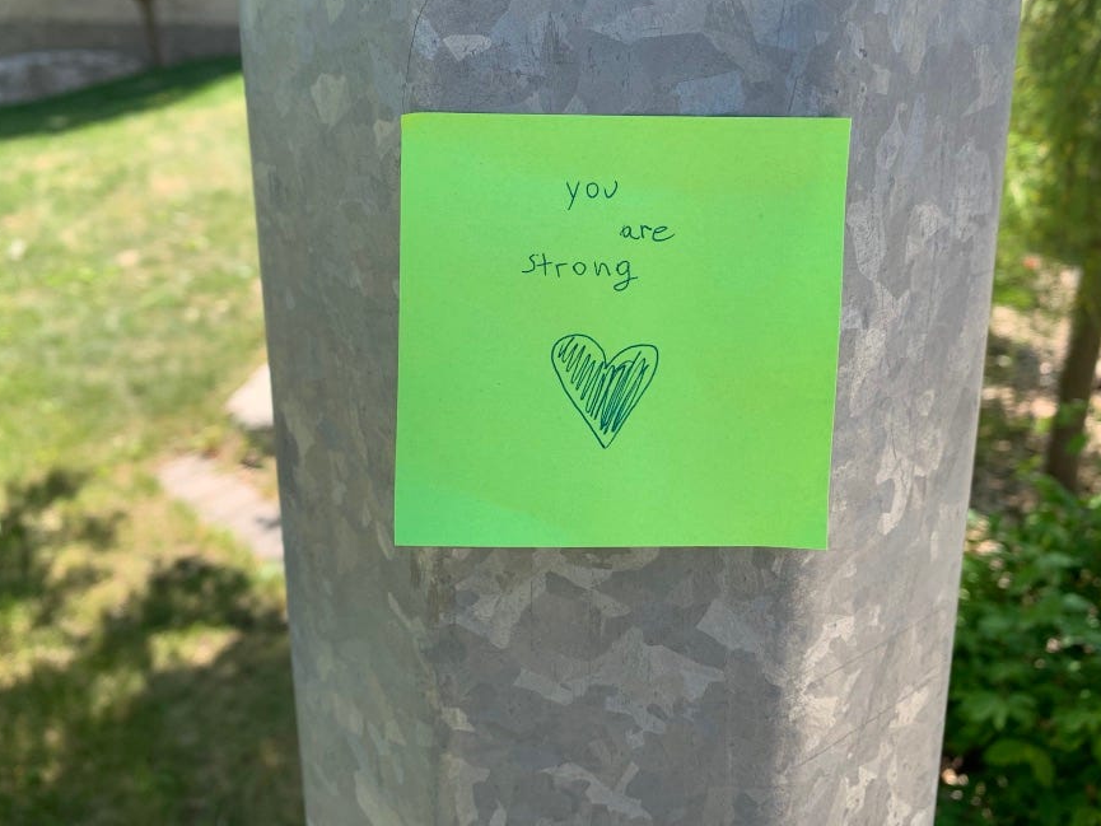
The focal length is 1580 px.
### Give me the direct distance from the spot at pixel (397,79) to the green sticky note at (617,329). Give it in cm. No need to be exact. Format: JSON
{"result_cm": 6}

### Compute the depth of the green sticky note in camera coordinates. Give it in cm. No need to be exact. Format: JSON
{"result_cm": 27}

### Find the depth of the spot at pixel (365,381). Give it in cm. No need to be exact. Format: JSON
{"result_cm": 28}

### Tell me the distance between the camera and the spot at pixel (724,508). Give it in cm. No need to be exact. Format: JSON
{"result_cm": 28}

